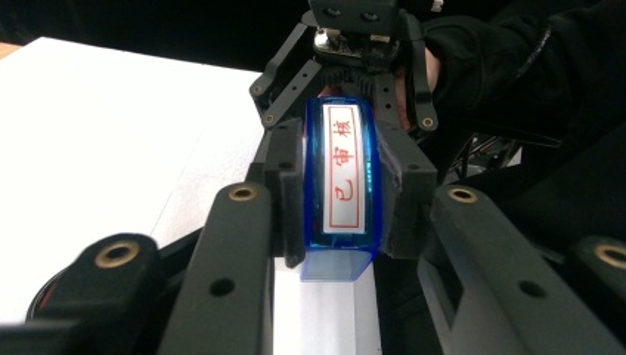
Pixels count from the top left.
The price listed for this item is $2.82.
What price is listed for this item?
The listed price is $2.82.
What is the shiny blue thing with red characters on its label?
A self-inking stamp
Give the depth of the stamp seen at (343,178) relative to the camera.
4 in
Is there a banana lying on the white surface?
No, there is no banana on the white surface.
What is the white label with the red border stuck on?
The blue object held between the grippers
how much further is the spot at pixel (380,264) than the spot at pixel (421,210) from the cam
8 in
